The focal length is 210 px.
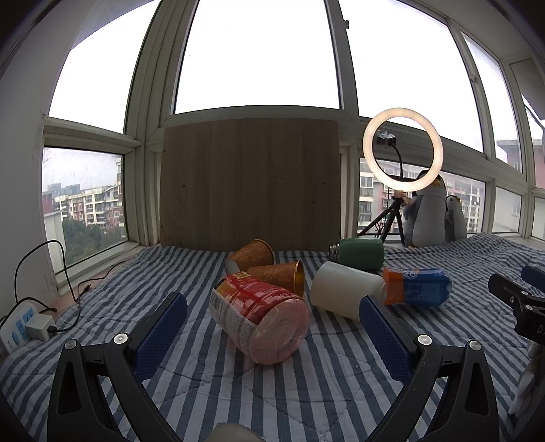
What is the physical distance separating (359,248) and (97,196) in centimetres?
73.7

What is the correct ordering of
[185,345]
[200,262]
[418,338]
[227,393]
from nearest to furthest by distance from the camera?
[418,338] < [227,393] < [185,345] < [200,262]

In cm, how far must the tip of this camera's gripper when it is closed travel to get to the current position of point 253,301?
7.4

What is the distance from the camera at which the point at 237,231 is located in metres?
0.592

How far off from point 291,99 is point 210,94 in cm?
28.4

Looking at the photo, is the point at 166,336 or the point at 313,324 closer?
the point at 166,336

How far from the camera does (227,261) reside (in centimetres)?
39.1

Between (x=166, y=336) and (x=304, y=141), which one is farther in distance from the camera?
(x=304, y=141)

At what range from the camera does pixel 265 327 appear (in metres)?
0.177

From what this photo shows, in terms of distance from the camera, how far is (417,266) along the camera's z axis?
44.4 centimetres

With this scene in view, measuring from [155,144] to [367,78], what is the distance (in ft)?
2.688

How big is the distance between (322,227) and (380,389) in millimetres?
480

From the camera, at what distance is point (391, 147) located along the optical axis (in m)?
0.549

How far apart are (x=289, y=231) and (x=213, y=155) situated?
315mm

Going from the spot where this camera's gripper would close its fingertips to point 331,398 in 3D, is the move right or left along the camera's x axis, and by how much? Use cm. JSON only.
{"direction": "right", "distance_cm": 5.4}

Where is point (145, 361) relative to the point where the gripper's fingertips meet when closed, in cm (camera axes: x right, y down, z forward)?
(-5.1, 1.7, -7.1)

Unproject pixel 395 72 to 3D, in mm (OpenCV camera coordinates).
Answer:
(515, -673, 573)

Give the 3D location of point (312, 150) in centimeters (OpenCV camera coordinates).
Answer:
(11.4, -23.6, 57.0)

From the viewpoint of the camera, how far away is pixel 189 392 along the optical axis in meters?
0.146

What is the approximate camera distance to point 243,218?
58.8 centimetres

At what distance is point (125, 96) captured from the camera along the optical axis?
502mm

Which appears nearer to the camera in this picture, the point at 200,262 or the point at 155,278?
the point at 155,278

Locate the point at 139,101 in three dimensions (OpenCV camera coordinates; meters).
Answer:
(-0.482, -0.471, 0.528)

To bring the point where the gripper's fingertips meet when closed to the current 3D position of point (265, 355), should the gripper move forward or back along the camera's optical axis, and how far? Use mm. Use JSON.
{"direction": "forward", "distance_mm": 52}

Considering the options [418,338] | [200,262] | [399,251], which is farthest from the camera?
[399,251]

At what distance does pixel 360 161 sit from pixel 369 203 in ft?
0.502

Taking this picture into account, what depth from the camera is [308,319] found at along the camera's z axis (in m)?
0.215
